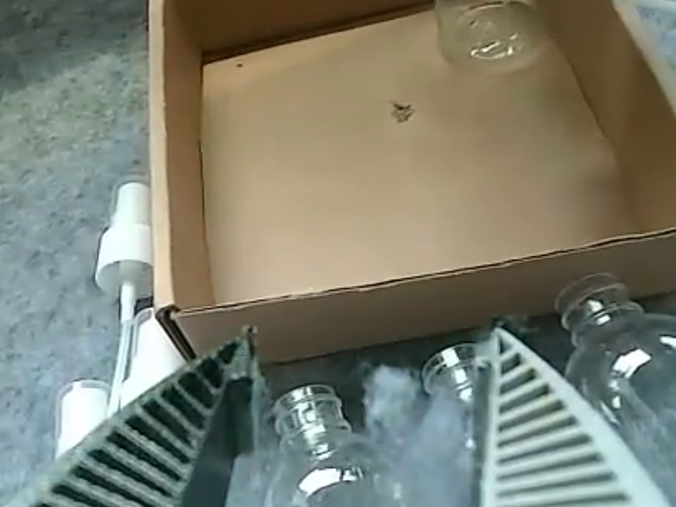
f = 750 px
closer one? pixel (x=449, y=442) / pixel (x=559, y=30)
pixel (x=449, y=442)
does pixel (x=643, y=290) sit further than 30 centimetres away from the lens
No
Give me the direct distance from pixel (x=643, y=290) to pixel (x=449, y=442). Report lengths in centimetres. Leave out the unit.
7.2
